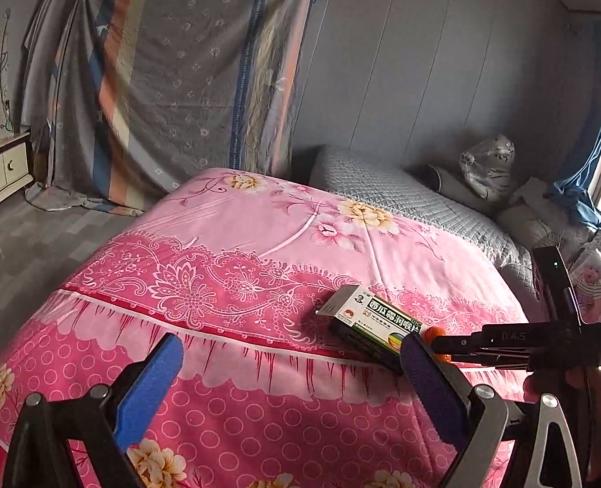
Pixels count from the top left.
How do pixel [283, 85] and pixel [329, 313] compare, which is closer to the camera?
Should be pixel [329, 313].
Which one is closer up, pixel [301, 316] or pixel [192, 361]?
Pixel [192, 361] is nearer.
From the camera's point of view, which is nearer: pixel [293, 66] or pixel [252, 337]?
Pixel [252, 337] is the nearer one.
Any idea how far pixel [217, 133] is from pixel [252, 337]?
I'd say 1258 millimetres.
I'd like the distance from the camera to pixel [217, 133].
Around 1250 millimetres.
Next, the distance between pixel [192, 361] and pixel [301, 316].
Around 125 millimetres.
How far is pixel [329, 313] to pixel [283, 85]?
Roughly 1219 millimetres in a straight line.
